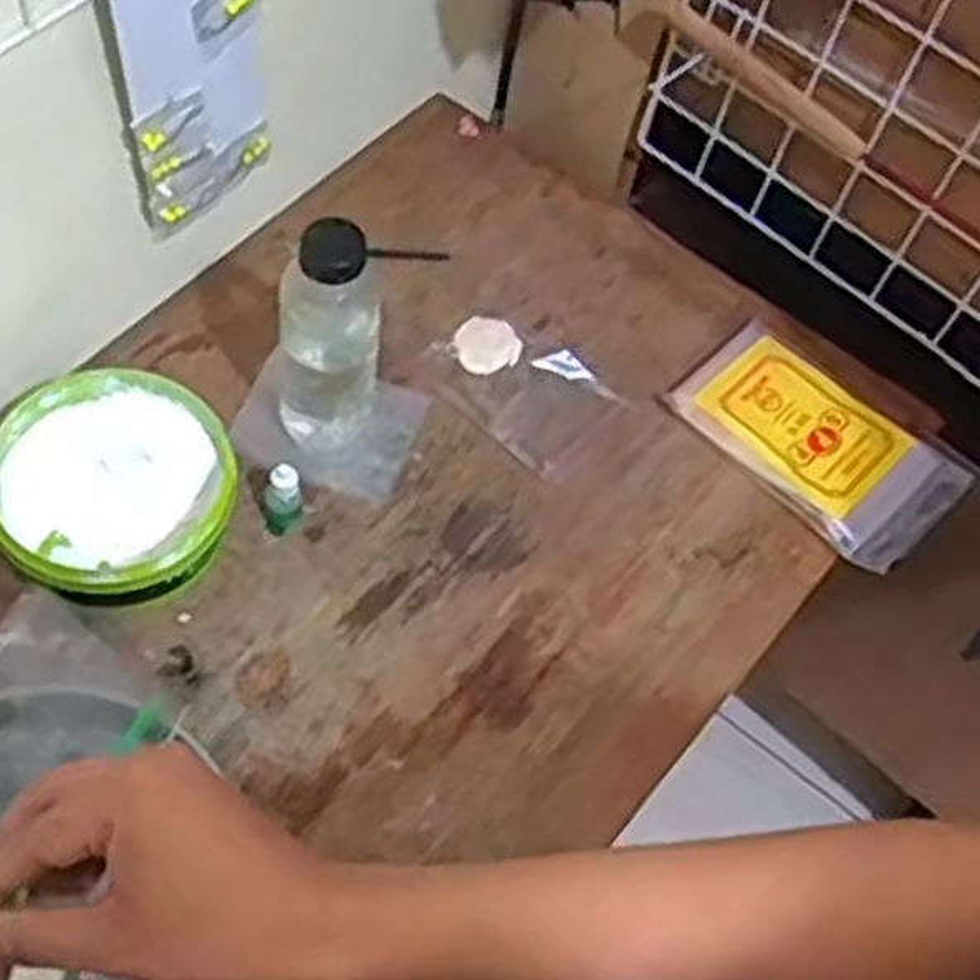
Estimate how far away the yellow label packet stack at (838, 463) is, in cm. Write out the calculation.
Endpoints: (717, 350), (928, 533)
Actual span: about 20.0 cm
Span in the image = sqrt((928 - 717)^2 + (533 - 350)^2) = 279 px
Focal length: about 1270 px
Depth = focal length * actual span / span in the image = 1270 * 20.0 / 279 = 91.0 cm
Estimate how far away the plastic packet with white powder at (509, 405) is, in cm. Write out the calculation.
Endpoints: (455, 328), (593, 446)
Actual span: about 13.4 cm
Span in the image = sqrt((593 - 455)^2 + (446 - 328)^2) = 182 px
Depth = focal length * actual span / span in the image = 1270 * 13.4 / 182 = 93.5 cm
